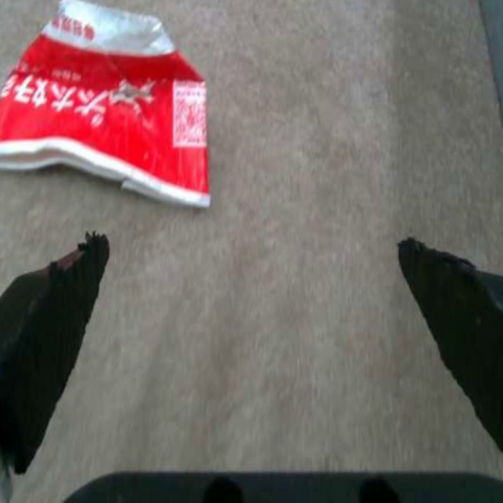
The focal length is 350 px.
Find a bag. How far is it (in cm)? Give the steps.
Position in the image: (102, 97)
Endpoints: (8, 77), (206, 116)
Size in the image = sqrt((206 - 8)^2 + (116 - 77)^2) = 202 px
Physical size: about 14.9 cm
Distance from the camera = focal length * physical size / size in the image = 350 * 14.9 / 202 = 25.8 cm
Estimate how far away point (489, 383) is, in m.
0.085
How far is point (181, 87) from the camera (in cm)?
25.6
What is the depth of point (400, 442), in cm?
22.2
